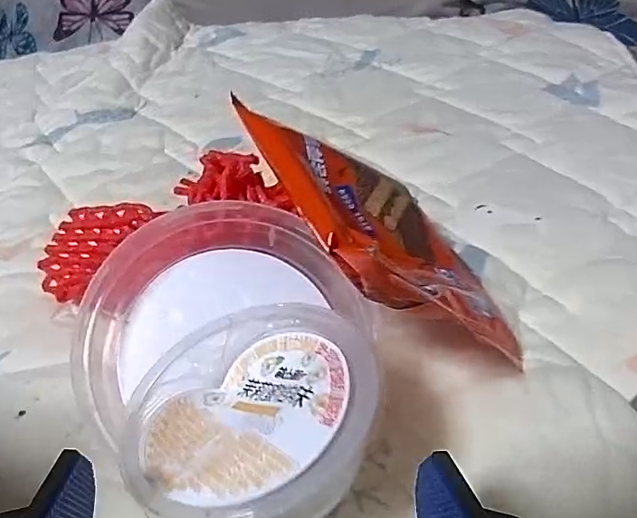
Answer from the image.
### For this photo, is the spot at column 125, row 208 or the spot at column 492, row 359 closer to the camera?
the spot at column 492, row 359

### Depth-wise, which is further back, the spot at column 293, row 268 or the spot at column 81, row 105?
the spot at column 81, row 105

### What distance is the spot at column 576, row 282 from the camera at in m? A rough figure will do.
0.21 metres

